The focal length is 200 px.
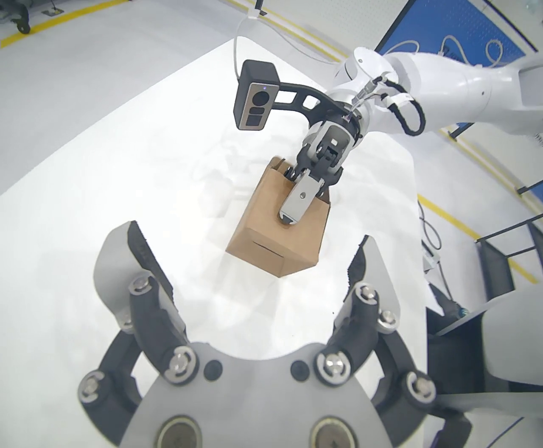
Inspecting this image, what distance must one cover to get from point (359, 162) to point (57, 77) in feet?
5.159

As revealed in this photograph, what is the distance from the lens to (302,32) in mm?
2291

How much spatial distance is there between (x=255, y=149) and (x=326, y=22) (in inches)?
114.53

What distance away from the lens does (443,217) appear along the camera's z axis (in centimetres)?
164.7

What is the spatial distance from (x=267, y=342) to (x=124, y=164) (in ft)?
0.913

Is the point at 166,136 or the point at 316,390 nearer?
the point at 316,390

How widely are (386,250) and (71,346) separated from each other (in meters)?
0.450

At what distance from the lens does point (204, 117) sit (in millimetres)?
339

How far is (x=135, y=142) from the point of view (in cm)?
27.1

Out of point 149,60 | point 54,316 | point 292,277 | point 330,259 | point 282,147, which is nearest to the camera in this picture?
point 54,316

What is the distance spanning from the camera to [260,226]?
19.2 centimetres

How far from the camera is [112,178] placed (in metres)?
0.240

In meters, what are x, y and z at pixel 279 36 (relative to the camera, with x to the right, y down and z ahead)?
(0.217, -2.074, 2.101)

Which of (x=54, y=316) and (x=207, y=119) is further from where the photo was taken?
(x=207, y=119)

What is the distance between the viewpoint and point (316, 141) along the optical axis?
0.661ft

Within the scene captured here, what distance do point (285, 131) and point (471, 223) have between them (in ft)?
7.556

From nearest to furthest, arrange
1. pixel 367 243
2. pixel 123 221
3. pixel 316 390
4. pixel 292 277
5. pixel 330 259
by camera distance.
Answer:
pixel 316 390, pixel 367 243, pixel 123 221, pixel 292 277, pixel 330 259

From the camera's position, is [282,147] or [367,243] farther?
[282,147]

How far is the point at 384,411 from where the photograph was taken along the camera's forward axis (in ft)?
0.188

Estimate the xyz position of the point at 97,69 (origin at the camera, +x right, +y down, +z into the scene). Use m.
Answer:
(-0.947, -0.924, 1.092)

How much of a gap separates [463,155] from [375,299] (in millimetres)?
3530

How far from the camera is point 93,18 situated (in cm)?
128.8

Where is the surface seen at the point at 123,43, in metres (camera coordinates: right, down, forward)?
(-0.921, -1.248, 1.260)
